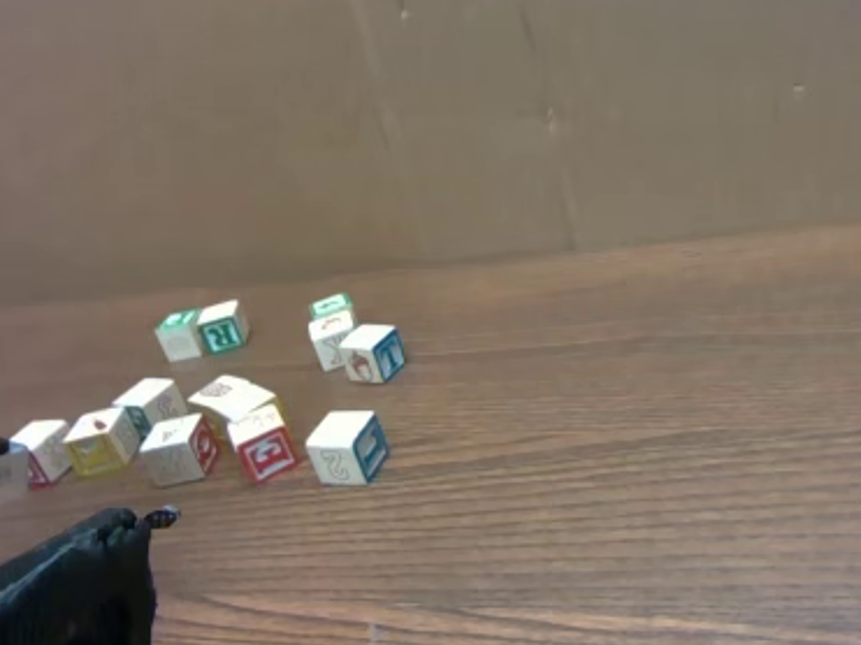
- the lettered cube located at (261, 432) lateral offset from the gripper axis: Left: 16.8 centimetres.
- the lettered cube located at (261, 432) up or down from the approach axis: Down.
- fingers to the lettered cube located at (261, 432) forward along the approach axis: 28.8 centimetres.
